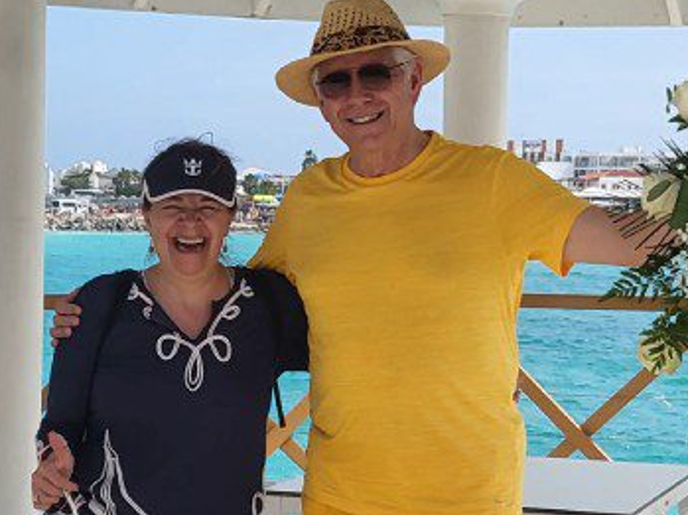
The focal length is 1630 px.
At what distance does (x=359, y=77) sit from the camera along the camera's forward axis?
3.52m

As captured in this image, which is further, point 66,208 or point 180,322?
point 66,208

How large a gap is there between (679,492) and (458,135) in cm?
282

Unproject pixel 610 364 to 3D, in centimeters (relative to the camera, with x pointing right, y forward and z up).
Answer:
(375, 2301, -150)

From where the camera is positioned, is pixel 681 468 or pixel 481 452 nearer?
pixel 481 452

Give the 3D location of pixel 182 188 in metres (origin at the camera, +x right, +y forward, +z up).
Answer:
(-0.34, 3.44, 0.15)

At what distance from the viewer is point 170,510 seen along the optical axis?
3387 mm

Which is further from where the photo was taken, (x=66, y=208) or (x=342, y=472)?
(x=66, y=208)

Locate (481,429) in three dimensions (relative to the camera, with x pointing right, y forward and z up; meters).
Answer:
(0.29, 3.42, -0.36)

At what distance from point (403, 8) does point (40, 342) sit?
336cm

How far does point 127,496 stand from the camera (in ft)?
11.1

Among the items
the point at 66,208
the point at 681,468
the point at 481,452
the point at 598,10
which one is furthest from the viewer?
the point at 66,208

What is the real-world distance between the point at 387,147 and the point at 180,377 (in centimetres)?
67

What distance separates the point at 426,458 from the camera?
3.40 m

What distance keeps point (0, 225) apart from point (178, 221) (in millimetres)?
3760

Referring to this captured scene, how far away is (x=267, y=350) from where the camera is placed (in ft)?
11.5

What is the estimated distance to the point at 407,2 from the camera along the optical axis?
9465mm

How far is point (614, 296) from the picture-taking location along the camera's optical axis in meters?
3.12

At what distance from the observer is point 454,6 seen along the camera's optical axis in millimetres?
7359

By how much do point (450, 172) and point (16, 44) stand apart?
3962 mm

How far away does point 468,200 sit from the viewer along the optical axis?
349 centimetres

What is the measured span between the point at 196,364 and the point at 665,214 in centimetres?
103

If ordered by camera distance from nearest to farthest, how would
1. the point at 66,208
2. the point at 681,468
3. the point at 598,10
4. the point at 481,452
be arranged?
the point at 481,452
the point at 681,468
the point at 598,10
the point at 66,208
